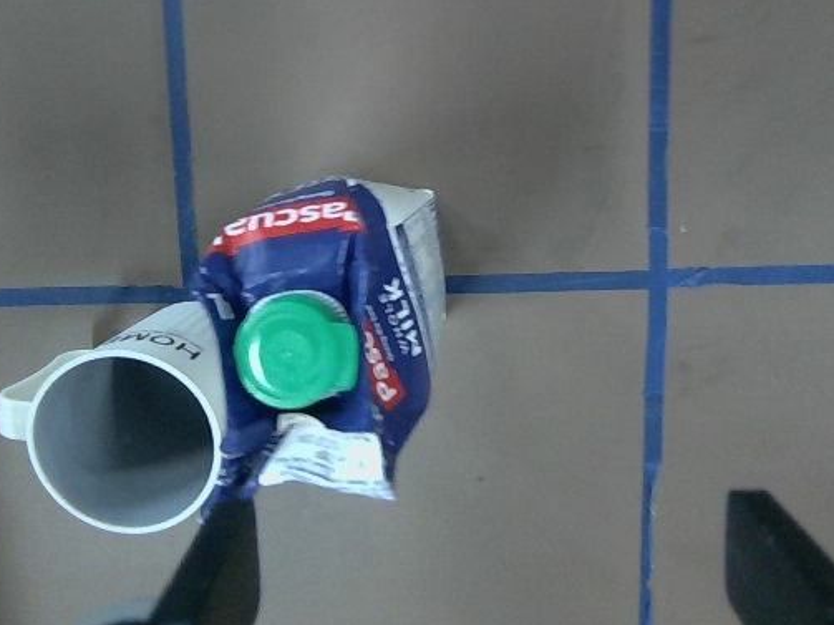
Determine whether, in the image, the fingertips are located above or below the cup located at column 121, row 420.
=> below
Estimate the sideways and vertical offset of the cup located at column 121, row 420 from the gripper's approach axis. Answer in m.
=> left 0.171 and down 0.059
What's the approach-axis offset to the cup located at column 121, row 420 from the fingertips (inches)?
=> 9.0
